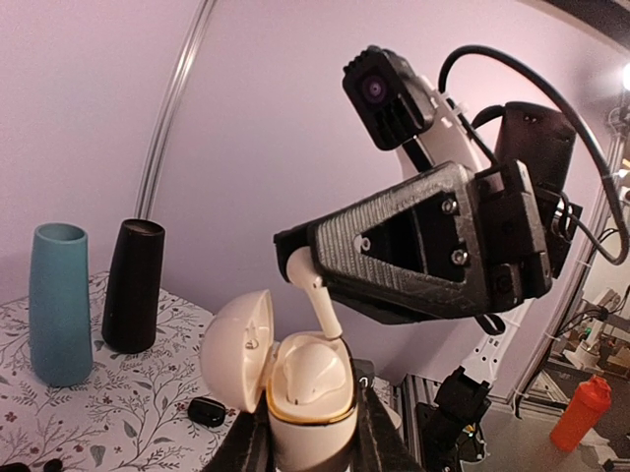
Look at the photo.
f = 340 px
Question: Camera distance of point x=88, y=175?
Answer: 0.568 m

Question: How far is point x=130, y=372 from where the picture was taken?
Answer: 0.437 m

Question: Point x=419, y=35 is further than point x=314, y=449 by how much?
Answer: 0.543 m

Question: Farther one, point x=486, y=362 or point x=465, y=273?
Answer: point x=486, y=362

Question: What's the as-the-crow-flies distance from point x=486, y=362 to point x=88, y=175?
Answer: 0.787 m

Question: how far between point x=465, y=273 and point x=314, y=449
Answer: 0.089 m

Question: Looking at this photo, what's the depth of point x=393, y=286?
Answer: 0.111 m

